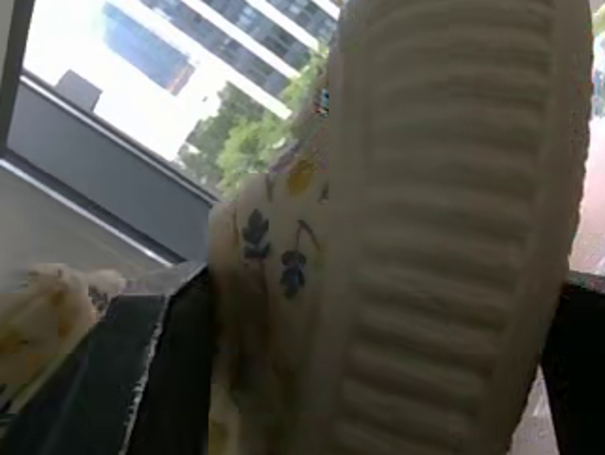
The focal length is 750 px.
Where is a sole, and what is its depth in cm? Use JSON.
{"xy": [461, 61], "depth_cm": 8.3}
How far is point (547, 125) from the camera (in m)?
0.080
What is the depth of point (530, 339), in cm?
8.0
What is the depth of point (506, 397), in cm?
8.1
